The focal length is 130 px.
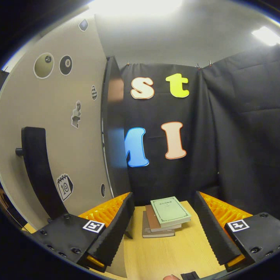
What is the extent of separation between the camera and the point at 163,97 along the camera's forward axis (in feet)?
2.86

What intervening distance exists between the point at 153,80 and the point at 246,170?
98.1 cm

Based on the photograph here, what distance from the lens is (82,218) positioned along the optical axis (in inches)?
2.79

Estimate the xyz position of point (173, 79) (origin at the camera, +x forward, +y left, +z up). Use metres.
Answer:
(0.894, -0.249, 0.569)

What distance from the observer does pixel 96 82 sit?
32.9cm

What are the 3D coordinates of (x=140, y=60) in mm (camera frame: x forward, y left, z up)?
(905, 41, 803)

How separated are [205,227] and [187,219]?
1.674 ft

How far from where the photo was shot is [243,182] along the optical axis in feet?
1.70

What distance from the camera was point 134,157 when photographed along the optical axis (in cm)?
80.3

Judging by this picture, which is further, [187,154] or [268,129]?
[187,154]

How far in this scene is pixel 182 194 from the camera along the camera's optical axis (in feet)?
2.69

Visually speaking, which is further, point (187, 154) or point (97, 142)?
point (187, 154)

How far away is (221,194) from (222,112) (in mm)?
675

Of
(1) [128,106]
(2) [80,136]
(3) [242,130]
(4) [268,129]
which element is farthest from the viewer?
(1) [128,106]

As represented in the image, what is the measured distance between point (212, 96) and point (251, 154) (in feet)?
1.89

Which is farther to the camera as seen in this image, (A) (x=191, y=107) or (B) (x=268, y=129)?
(A) (x=191, y=107)

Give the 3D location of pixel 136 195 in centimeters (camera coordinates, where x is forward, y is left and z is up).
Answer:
(78.5, 4.0, -43.2)

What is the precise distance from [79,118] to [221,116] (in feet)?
2.77

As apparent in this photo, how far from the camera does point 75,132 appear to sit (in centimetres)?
23.7

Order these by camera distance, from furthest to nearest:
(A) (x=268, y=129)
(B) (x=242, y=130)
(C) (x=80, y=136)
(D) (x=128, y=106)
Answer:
1. (D) (x=128, y=106)
2. (B) (x=242, y=130)
3. (A) (x=268, y=129)
4. (C) (x=80, y=136)

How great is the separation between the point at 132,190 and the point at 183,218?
0.42 m

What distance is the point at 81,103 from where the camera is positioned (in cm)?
26.0

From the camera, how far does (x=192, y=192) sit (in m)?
0.81
